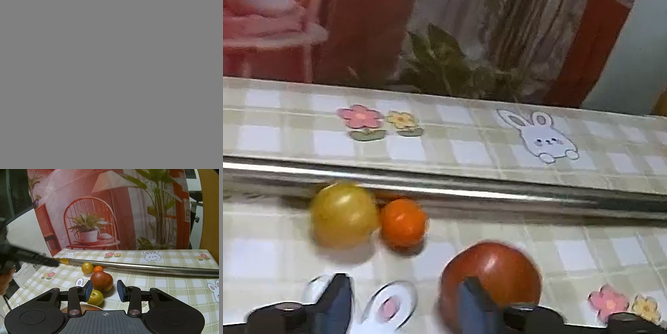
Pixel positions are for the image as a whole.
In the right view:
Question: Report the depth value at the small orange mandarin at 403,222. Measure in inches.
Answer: It's roughly 13.2in from the lens.

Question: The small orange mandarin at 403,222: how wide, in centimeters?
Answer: I'd put it at 3.5cm.

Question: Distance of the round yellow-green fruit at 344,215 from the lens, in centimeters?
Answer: I'd say 31.0cm.

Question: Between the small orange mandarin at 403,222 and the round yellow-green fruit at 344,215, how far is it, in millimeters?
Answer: Somewhere around 47mm.

